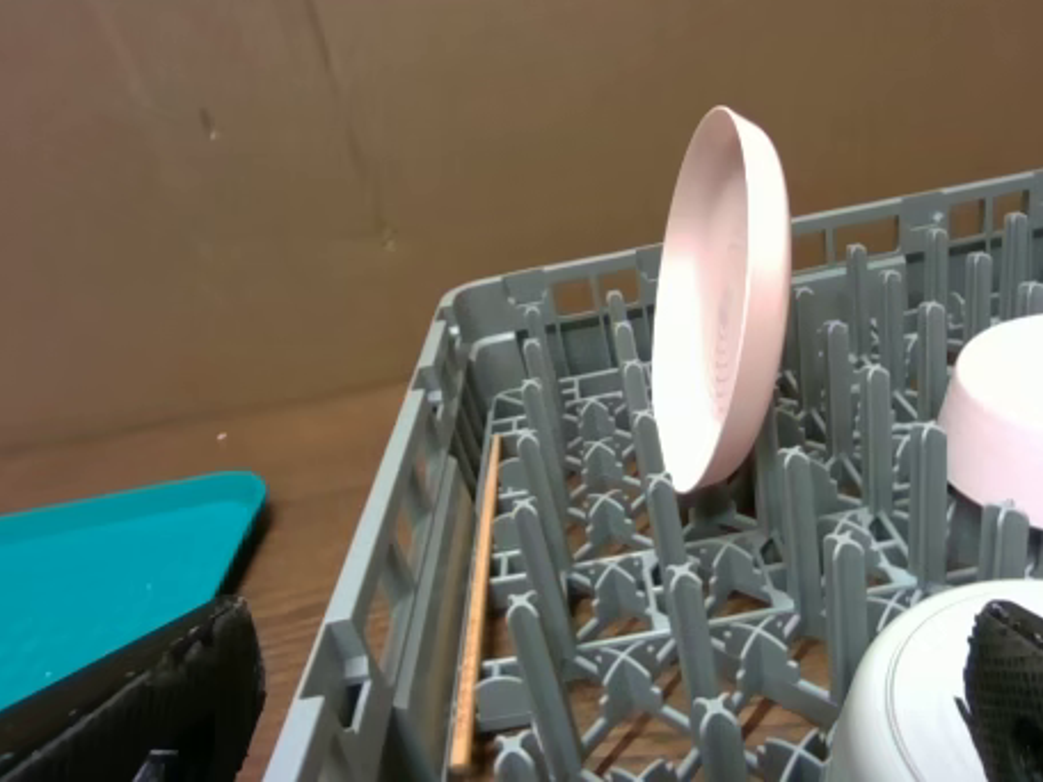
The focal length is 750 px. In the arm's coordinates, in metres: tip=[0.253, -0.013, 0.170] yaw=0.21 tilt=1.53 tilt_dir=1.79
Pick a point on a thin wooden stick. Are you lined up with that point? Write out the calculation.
Thin wooden stick: at (476, 588)
Where the gripper would land if it went straight down: below the picture
Offset right in the picture ≈ -0.094 m
Offset up in the picture ≈ 0.195 m
Picture right, in the arm's axes = (cos(yaw), sin(yaw)) = (cos(0.21), sin(0.21)) = (0.978, 0.208)
Picture up, in the arm's axes = (-sin(yaw), cos(yaw)) = (-0.208, 0.978)
Move = offset right · picture right + offset up · picture up = -0.094 · (0.978, 0.208) + 0.195 · (-0.208, 0.978) = (-0.132, 0.171) m
Goal = tip + move = (0.253, -0.013) + (-0.132, 0.171) = (0.121, 0.158) m
Distance to move = √((-0.132)² + 0.171²) = 0.216 m
Lined up (within 0.02 m)? 0.216 ≥ 0.02, so no
